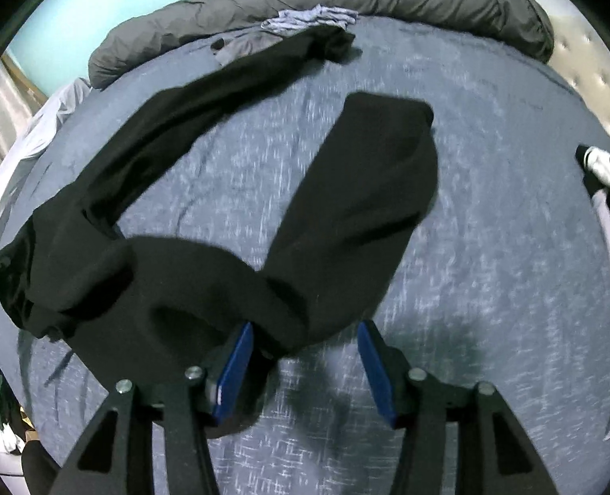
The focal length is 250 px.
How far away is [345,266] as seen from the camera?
17.4 cm

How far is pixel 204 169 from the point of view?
258 mm

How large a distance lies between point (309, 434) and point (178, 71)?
736mm

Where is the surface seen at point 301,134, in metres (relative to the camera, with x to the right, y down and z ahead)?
(-0.004, -0.129, 0.258)

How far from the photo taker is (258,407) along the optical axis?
0.496 ft

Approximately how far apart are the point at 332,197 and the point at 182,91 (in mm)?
266

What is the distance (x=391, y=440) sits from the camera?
0.124m

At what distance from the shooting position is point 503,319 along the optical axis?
5.68 inches

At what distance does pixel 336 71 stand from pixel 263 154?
21.8 cm

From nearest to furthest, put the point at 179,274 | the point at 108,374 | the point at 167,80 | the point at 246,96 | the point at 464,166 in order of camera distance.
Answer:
the point at 179,274, the point at 108,374, the point at 464,166, the point at 246,96, the point at 167,80

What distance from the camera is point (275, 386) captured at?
0.158 m

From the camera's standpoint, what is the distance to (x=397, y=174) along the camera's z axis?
188mm

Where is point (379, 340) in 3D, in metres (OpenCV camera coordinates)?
(0.031, 0.039, 0.094)

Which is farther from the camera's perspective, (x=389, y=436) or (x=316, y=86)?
(x=316, y=86)

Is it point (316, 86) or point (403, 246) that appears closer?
point (403, 246)

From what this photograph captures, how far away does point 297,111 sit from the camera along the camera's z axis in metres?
0.279

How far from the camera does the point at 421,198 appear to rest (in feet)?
0.602

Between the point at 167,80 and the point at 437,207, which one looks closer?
the point at 437,207

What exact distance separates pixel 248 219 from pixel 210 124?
0.176 metres

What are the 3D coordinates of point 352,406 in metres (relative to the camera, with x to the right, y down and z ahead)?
(0.034, 0.110, 0.143)

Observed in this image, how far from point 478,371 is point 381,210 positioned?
0.148 metres

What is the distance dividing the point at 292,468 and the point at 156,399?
0.434ft

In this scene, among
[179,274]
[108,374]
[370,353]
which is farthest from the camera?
[108,374]
